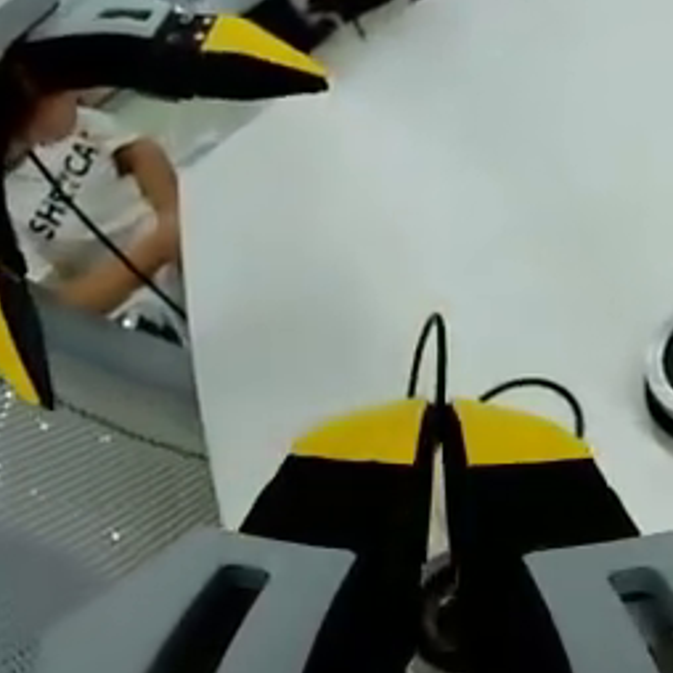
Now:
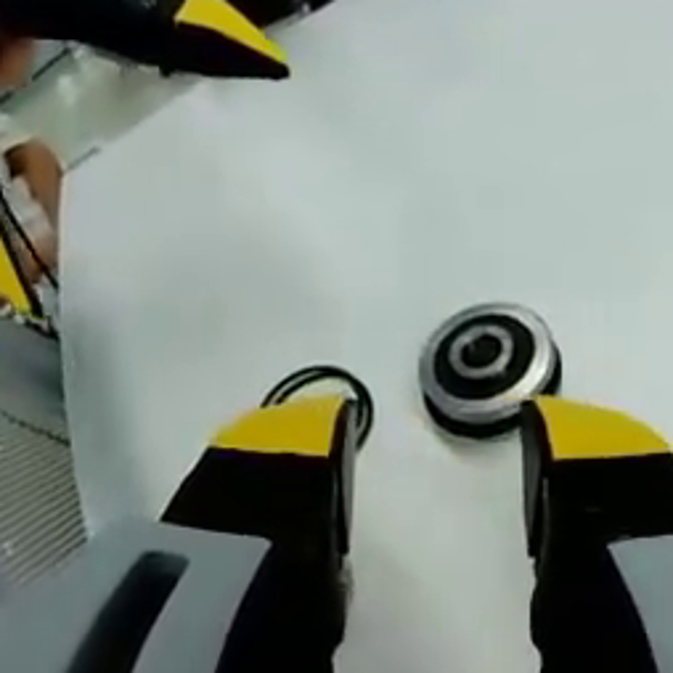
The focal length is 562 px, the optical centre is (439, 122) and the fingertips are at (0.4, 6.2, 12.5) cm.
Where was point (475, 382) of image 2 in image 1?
out of view
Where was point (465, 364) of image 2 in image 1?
out of view
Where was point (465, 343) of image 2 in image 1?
out of view
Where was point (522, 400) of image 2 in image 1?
out of view
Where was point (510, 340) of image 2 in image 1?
out of view
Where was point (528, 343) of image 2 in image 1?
out of view
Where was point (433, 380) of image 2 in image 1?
[662, 380]
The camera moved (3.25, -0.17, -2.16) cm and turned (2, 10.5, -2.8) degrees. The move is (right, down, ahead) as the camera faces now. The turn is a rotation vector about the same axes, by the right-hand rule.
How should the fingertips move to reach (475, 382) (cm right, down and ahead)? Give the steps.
In image 1: out of view, so can't triangulate
Estimated depth ~ 14.8 cm
Right of the camera ~ 1.0 cm
Down from the camera ~ 7.4 cm
Offset = (right, down, depth) - fingertips = (1.0, 7.4, 14.8) - (0.4, 6.2, 12.5) = (0.6, 1.2, 2.3) cm
Between the fingers? no
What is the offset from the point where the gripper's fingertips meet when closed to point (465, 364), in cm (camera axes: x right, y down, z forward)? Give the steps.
In image 1: out of view, so can't triangulate
Estimated depth ~ 15.4 cm
Right of the camera ~ 0.8 cm
Down from the camera ~ 7.1 cm
Offset = (right, down, depth) - fingertips = (0.8, 7.1, 15.4) - (0.4, 6.2, 12.5) = (0.4, 0.9, 2.9) cm
Between the fingers? no
